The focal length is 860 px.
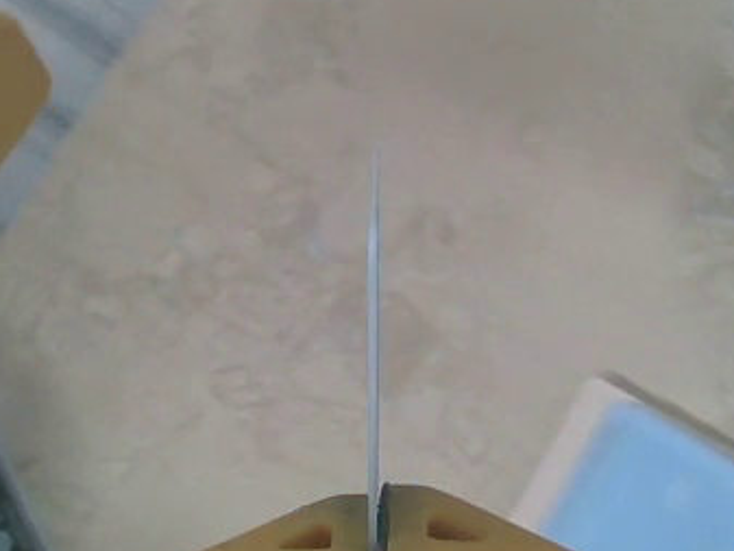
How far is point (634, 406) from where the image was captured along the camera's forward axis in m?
0.289

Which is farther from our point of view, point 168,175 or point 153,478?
point 168,175

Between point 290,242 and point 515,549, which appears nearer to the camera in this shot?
point 515,549

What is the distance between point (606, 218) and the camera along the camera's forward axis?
32.6cm

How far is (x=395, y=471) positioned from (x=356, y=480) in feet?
0.065

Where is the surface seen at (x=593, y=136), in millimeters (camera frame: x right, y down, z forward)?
(92, -57, 344)

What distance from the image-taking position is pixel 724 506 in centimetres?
25.7

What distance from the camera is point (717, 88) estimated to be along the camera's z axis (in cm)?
31.6

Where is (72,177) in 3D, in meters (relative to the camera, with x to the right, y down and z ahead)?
(-0.220, -0.074, 0.640)

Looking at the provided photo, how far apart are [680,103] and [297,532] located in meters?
0.288

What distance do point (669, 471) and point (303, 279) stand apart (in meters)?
0.207

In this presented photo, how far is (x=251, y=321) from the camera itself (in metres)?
0.438

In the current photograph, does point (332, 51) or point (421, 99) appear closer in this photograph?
point (421, 99)

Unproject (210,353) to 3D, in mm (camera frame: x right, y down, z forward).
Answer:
(-81, 40, 449)

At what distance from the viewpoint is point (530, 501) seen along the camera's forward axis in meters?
0.302

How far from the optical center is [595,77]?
1.165ft

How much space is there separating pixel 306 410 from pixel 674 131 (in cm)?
19.6

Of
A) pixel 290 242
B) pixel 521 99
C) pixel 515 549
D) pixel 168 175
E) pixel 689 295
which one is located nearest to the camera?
pixel 515 549

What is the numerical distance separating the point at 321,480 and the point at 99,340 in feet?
0.709

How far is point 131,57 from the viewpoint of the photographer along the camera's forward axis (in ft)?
2.154

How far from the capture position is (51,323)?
57.0cm

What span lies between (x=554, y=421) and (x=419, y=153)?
0.153m

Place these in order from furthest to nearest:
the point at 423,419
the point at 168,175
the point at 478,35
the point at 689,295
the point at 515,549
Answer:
the point at 168,175
the point at 478,35
the point at 423,419
the point at 689,295
the point at 515,549
